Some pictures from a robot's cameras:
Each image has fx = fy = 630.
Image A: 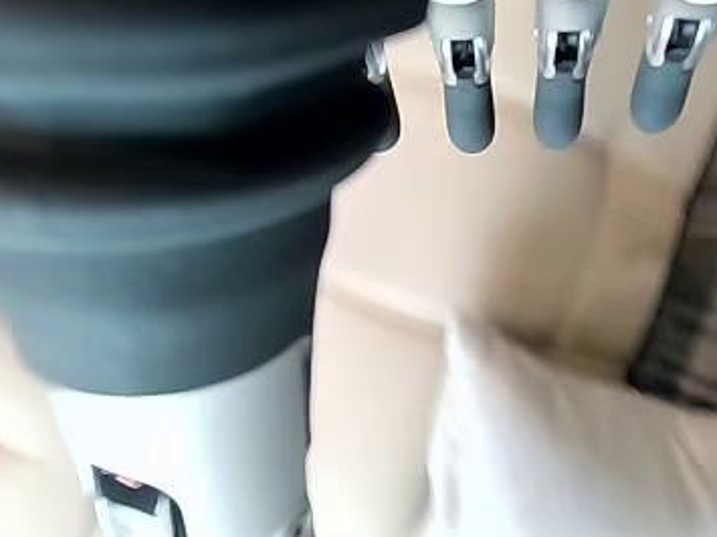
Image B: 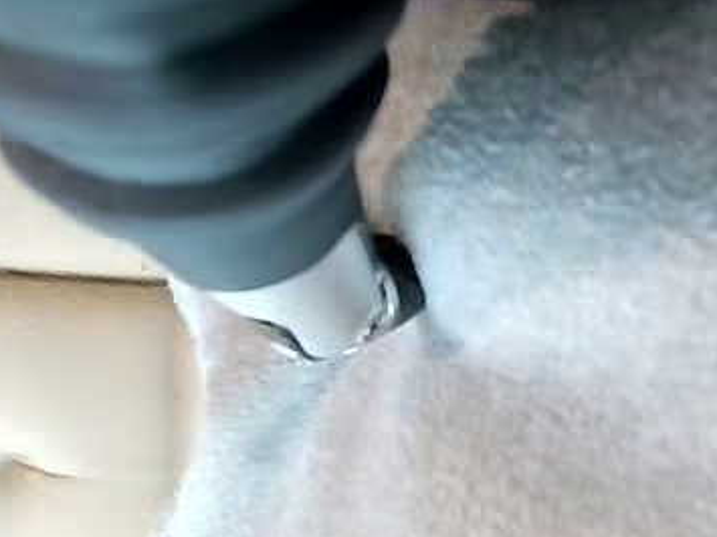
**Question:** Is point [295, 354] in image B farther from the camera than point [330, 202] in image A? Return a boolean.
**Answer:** true

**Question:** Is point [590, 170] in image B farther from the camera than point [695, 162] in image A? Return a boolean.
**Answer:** false

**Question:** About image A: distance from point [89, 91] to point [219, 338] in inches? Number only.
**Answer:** 1.1

